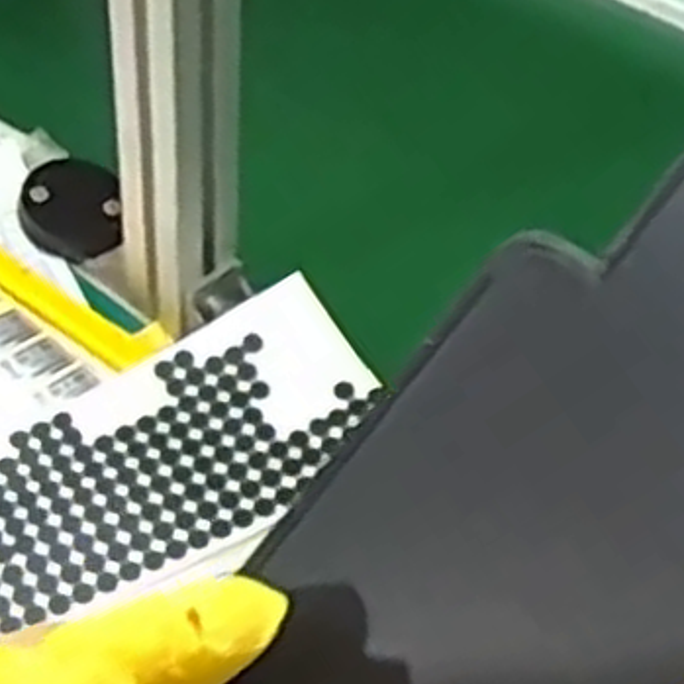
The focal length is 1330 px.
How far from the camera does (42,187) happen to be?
27.53 inches

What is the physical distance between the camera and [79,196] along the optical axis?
702mm

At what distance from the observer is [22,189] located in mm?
696

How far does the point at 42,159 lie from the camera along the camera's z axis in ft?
2.325
